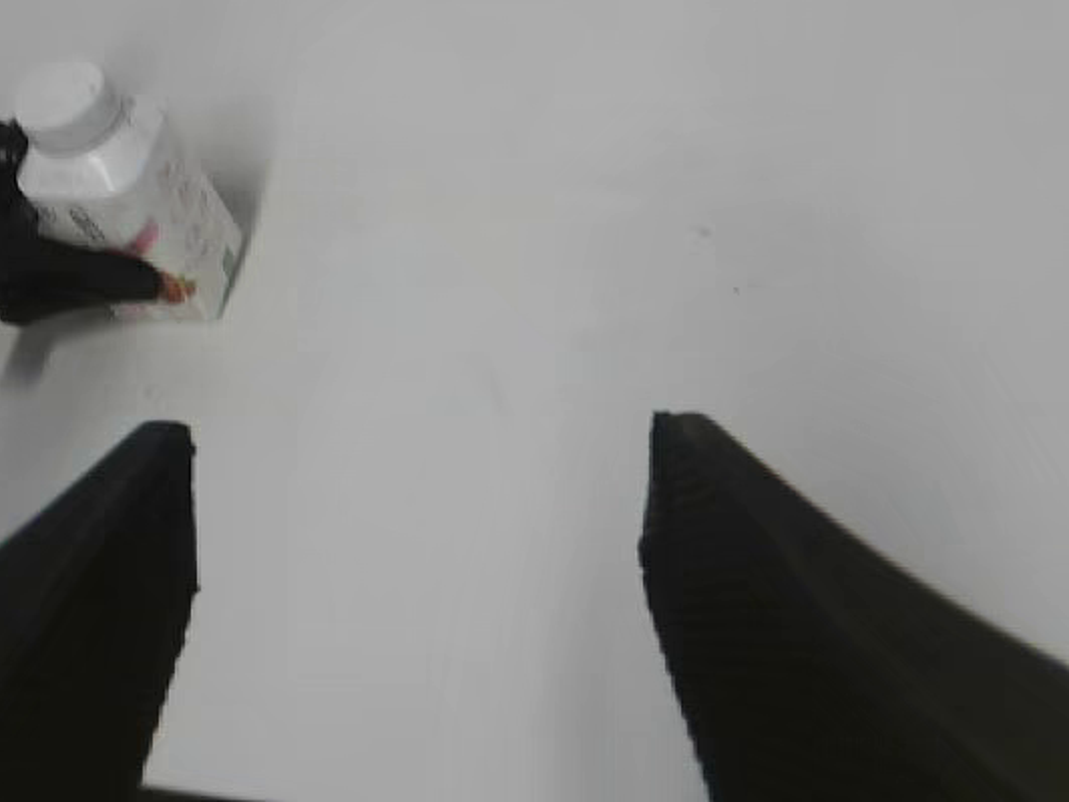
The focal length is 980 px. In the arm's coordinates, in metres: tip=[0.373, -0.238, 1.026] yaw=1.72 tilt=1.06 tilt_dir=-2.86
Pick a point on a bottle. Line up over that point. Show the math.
Bottle: pixel (139, 197)
Spot straight below the gripper: (591, 794)
Offset right in the image ≈ -0.153 m
Offset up in the image ≈ 0.217 m
Image right, in the arm's axes = (cos(yaw), sin(yaw)) = (cos(1.72), sin(1.72)) = (-0.149, 0.989)
Image up, in the arm's axes = (-sin(yaw), cos(yaw)) = (-0.989, -0.149)
Move = offset right × image right + offset up × image up = -0.153 × (-0.149, 0.989) + 0.217 × (-0.989, -0.149) = (-0.192, -0.184) m
New position = tip + move = (0.373, -0.238) + (-0.192, -0.184) = (0.181, -0.422) m
Length of the move = √((-0.192)² + (-0.184)²) = 0.266 m
Lined up to begin with (within 0.02 m)? 0.266 ≥ 0.02, so no
